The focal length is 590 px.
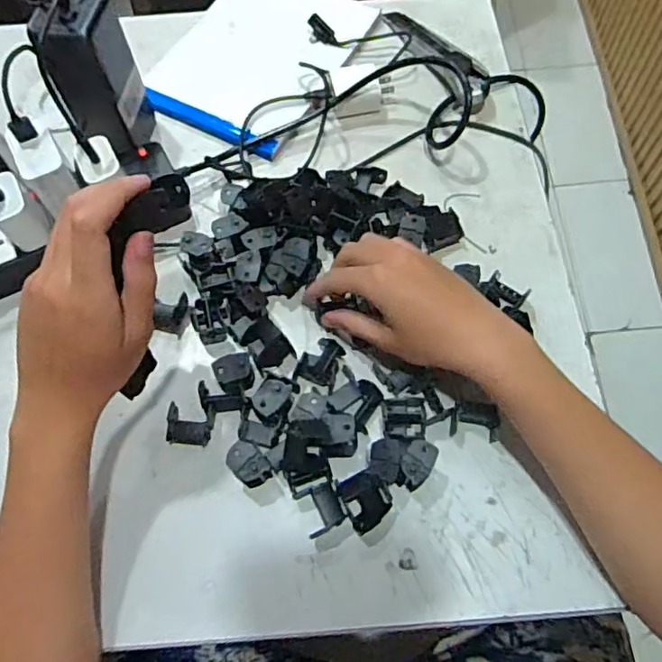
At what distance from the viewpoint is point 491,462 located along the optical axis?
1.388ft

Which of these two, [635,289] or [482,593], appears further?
[635,289]

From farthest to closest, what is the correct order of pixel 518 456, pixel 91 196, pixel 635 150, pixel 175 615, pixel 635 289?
pixel 635 150 → pixel 635 289 → pixel 518 456 → pixel 175 615 → pixel 91 196

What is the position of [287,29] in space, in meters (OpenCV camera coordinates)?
(-0.046, -0.316, 0.616)

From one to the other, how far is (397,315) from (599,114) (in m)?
1.602

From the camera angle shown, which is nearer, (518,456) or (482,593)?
(482,593)

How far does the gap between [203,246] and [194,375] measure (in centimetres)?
10.6

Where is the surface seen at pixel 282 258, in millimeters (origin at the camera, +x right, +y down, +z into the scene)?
(-38, -56, 458)

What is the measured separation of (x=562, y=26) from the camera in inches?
74.78

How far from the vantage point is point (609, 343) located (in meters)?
1.377

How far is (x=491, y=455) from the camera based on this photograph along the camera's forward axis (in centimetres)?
42.6

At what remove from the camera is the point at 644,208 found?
4.950 feet

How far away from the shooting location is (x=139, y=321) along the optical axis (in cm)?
33.9

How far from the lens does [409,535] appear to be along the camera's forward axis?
40.3 cm

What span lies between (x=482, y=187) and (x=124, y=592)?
0.432m

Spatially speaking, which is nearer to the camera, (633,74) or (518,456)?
(518,456)

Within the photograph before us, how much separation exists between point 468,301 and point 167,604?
0.923 feet

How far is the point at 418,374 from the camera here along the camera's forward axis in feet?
1.444

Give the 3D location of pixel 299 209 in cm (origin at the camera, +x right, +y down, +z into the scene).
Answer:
(-2.5, -9.8, 47.3)

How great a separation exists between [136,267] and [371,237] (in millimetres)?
185

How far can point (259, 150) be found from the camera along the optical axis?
0.545 metres

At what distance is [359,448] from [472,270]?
0.539 feet

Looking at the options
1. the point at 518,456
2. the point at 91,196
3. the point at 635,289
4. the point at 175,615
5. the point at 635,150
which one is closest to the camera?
the point at 91,196
